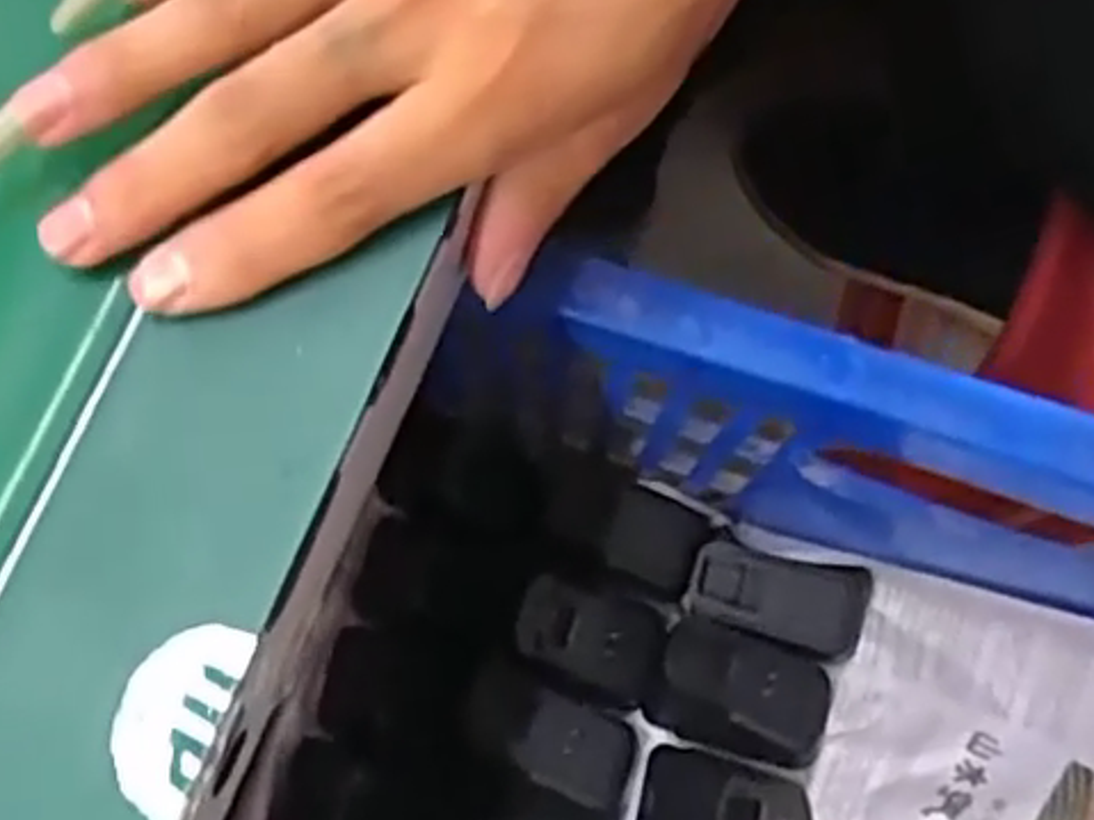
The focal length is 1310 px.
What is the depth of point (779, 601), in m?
0.509
